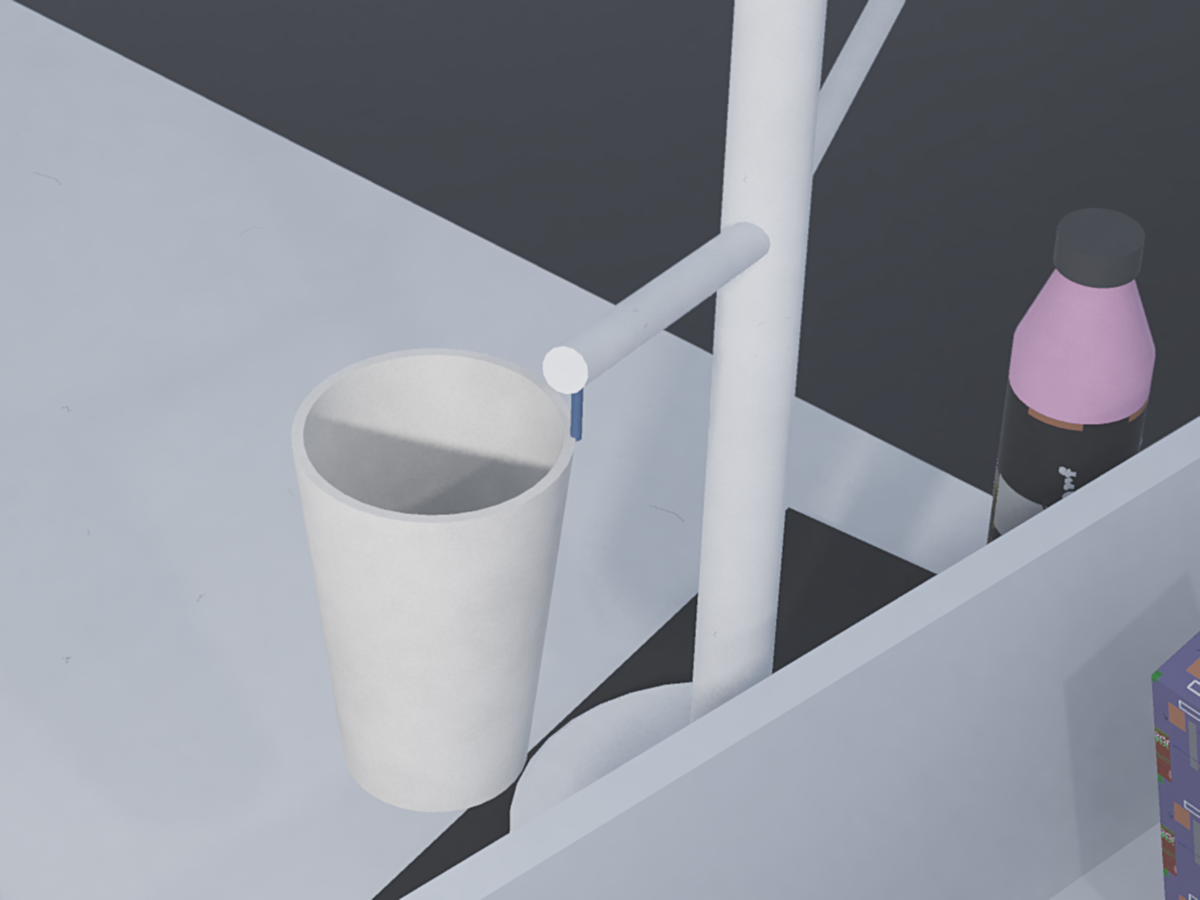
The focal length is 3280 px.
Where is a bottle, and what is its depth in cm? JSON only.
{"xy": [1075, 371], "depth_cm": 113.6}
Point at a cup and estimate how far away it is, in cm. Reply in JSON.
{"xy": [434, 582], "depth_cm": 83.6}
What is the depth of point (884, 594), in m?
1.218
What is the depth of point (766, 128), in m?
0.918
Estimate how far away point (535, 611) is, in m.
0.865
